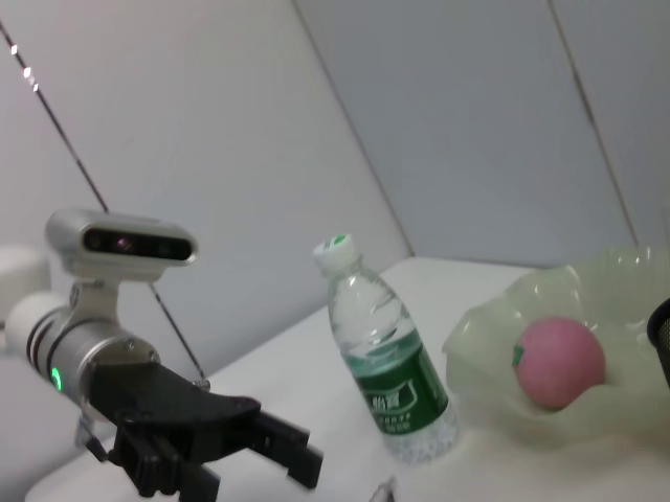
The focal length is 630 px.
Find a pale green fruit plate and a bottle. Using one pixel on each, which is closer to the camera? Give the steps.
Pale green fruit plate: pixel (610, 292), depth ≈ 52.6 cm
Bottle: pixel (375, 334), depth ≈ 44.9 cm
Compare the depths: 44.9 < 52.6
Closer to the camera: bottle
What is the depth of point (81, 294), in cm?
44.6
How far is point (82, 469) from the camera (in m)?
0.74
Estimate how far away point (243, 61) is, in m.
0.86
